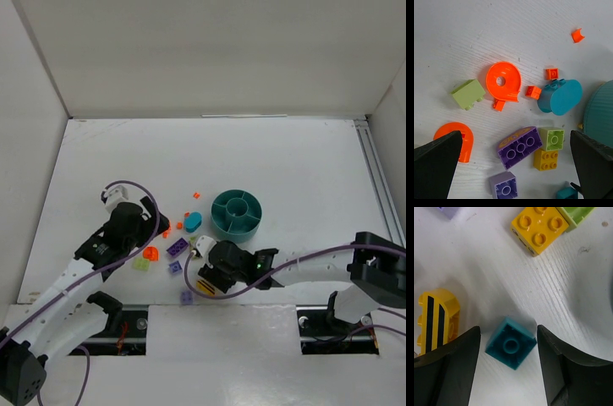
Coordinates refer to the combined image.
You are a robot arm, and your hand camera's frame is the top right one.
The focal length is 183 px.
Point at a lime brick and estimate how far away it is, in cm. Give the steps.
Location: (468, 93)
Edge pixels: (456, 102), (481, 85)
Apparent size = sqrt((481 - 456)^2 + (102 - 85)^2) = 30 px
True size: about 3.2 cm
Distance from the camera = focal length * true size / apparent size = 183 * 3.2 / 30 = 19.5 cm
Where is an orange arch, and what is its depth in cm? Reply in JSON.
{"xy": [467, 144], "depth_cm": 22.5}
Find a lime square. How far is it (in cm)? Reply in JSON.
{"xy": [551, 138], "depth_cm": 27.0}
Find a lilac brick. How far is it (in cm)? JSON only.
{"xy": [503, 187], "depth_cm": 24.1}
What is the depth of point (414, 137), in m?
0.20
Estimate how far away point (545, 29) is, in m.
0.26
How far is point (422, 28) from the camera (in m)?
0.19
